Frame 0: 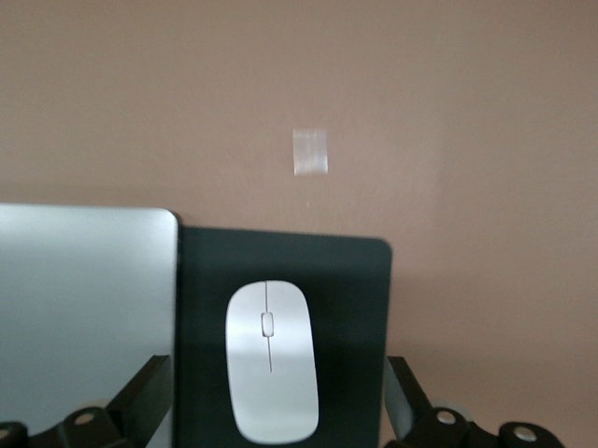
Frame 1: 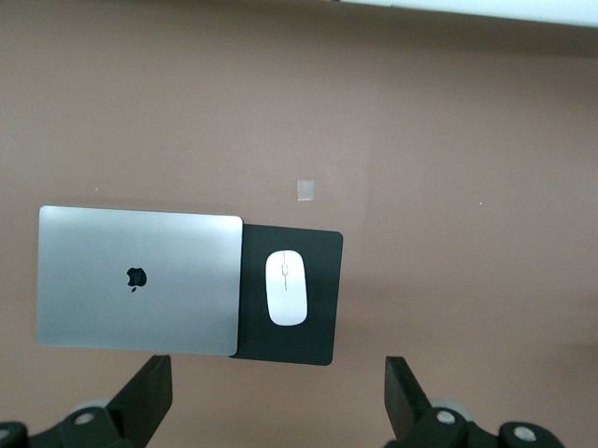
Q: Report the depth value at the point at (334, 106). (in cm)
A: about 53.5 centimetres
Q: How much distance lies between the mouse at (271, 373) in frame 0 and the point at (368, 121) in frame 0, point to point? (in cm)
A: about 18.3 centimetres
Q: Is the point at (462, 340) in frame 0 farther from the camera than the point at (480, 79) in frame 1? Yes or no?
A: no
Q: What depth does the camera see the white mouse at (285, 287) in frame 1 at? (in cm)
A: about 52.5 centimetres
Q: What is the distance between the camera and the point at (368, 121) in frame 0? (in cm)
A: about 25.4 centimetres
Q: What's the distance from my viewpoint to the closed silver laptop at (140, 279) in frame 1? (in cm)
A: about 53.5 centimetres
